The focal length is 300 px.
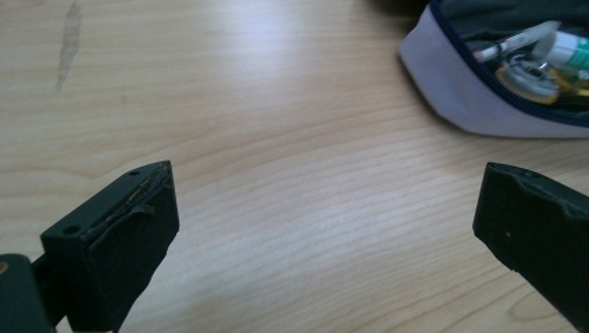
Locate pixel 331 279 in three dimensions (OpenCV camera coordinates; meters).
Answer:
(0.017, 0.051, 0.134)

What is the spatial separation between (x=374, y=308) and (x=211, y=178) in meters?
0.098

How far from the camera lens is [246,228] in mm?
143

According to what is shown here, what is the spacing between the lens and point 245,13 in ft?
0.771

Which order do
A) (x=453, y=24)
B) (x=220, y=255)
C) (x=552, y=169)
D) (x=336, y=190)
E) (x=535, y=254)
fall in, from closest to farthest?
1. (x=535, y=254)
2. (x=220, y=255)
3. (x=336, y=190)
4. (x=552, y=169)
5. (x=453, y=24)

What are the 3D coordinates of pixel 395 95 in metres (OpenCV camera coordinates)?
(0.070, -0.048, 0.204)

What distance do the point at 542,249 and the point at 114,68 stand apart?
0.221 m

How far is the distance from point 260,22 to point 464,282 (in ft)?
0.709

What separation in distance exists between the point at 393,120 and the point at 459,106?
37 millimetres

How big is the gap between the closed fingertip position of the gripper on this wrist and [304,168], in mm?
52

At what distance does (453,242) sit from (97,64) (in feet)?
0.758

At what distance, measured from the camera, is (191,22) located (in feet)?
0.725

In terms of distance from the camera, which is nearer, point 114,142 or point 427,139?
point 114,142

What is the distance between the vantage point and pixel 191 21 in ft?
0.729

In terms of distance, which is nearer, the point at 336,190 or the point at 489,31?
the point at 336,190

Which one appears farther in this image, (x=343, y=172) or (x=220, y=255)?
(x=343, y=172)

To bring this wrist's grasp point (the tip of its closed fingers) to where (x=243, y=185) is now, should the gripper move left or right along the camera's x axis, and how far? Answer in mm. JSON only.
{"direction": "left", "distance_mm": 36}

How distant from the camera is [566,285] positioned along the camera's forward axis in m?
0.061

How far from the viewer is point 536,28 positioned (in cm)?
22.9

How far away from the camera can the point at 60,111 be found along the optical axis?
16.5cm

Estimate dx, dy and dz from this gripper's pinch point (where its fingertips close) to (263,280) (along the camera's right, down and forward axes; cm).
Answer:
(-2.4, 4.4, 1.8)

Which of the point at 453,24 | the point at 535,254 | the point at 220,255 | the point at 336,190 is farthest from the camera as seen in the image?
the point at 453,24

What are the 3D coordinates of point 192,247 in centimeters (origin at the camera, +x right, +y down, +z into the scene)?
(-4.5, 3.7, 13.5)

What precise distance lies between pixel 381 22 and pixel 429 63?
0.083 meters

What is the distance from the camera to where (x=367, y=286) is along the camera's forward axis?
13.4cm

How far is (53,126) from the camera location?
16.0 cm

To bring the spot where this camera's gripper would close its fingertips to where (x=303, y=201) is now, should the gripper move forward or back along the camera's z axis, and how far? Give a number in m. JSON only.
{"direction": "forward", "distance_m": 0.041}
